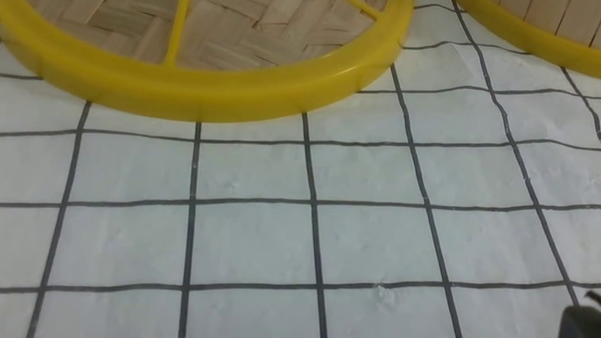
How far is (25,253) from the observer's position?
0.26 m

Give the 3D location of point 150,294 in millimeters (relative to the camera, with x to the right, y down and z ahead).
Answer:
(-53, 45, 251)

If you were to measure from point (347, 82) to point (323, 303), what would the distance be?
12.3 centimetres

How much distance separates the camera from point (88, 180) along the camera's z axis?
11.38 inches

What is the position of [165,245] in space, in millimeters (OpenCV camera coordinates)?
(-51, 29, 268)

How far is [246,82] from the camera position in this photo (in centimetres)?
31.6

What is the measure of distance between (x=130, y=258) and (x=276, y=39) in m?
0.13

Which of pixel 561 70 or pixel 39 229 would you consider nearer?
pixel 39 229

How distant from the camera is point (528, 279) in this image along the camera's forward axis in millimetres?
272

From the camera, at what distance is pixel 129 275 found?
10.11 inches

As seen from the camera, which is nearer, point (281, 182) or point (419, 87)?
point (281, 182)

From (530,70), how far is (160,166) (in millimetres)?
203

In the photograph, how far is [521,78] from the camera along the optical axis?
366 mm

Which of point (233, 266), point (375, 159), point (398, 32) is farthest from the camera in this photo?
point (398, 32)

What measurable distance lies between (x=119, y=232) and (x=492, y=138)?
0.575 feet

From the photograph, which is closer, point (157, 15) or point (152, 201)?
point (152, 201)

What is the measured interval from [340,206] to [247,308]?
6.3 centimetres

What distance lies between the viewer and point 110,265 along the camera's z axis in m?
0.26

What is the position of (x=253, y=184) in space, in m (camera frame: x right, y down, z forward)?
(-0.020, 0.006, 0.296)

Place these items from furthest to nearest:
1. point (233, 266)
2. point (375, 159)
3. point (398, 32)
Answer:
1. point (398, 32)
2. point (375, 159)
3. point (233, 266)

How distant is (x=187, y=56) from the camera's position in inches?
12.61

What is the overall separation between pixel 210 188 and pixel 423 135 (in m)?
0.10

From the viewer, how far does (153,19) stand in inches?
13.04
